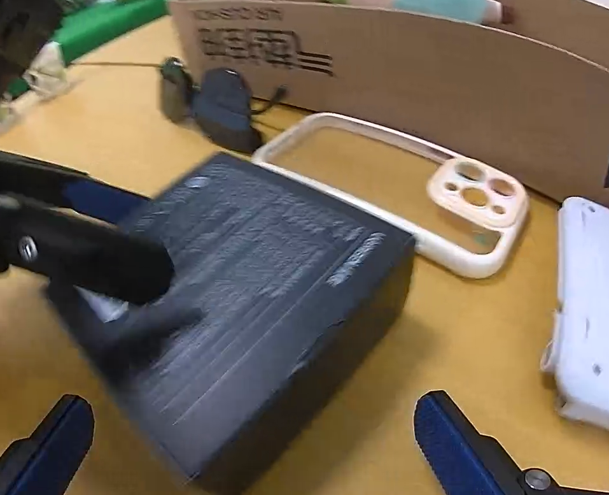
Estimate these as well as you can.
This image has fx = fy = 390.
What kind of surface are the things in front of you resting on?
A light wooden tabletop.
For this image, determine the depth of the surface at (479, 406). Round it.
Around 5 inches.
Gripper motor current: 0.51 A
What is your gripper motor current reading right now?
0.51 A
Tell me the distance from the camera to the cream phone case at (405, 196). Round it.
About 8 inches from the camera.
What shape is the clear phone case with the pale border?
It is a rectangle with rounded corners.
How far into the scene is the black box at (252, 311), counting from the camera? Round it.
Maybe 5 inches.
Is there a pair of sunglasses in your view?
Yes, there is.
